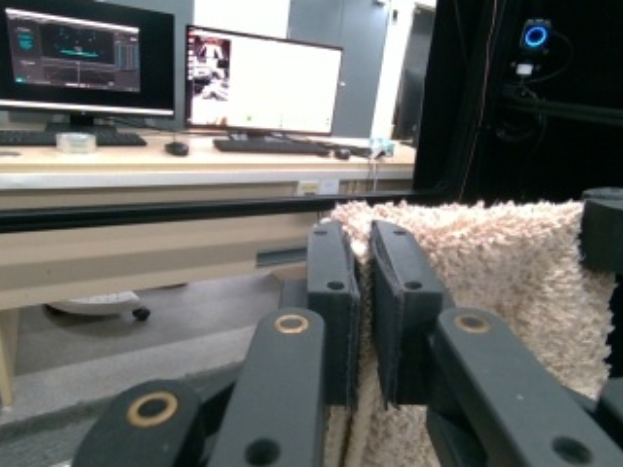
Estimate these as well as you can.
Prompt: Need depth of point (69, 211) from the camera.
Response: About 2.8 feet.

Prompt: Tell me the distance between the camera and point (329, 382).
Response: About 0.3 feet.

Prompt: how far point (329, 382) from point (69, 211)
Response: About 3.0 feet.

Prompt: What depth would a depth sensor at the camera report for point (168, 187)?
Response: About 4.1 feet.

Prompt: Checking: how far is point (131, 323) from my camera right now?
Response: About 5.6 feet.

